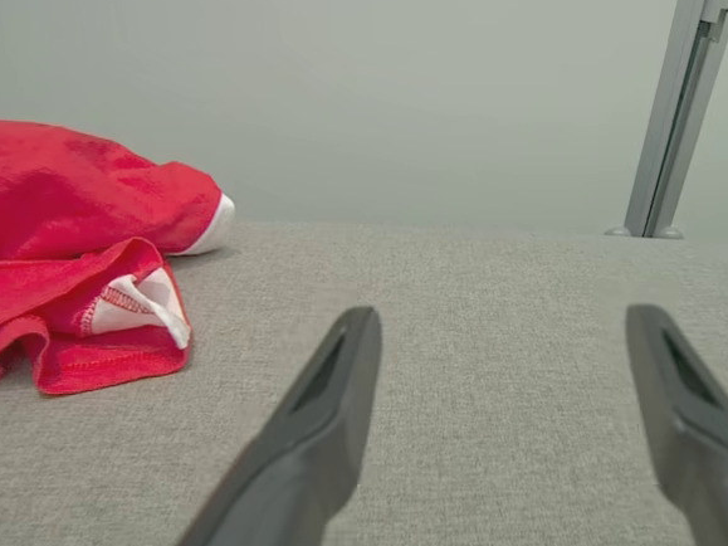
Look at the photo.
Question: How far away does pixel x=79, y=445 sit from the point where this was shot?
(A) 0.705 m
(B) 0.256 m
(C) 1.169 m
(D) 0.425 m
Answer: B

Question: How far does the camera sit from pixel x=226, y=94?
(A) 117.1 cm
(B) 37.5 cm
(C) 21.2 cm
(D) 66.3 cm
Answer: D

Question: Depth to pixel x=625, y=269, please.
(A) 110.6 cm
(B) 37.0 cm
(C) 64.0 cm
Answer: B

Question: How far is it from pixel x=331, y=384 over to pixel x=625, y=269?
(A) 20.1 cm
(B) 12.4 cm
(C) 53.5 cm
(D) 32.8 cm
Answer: D

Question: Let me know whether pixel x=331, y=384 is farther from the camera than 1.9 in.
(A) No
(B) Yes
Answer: B

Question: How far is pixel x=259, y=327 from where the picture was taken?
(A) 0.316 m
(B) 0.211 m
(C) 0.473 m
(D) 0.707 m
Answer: A

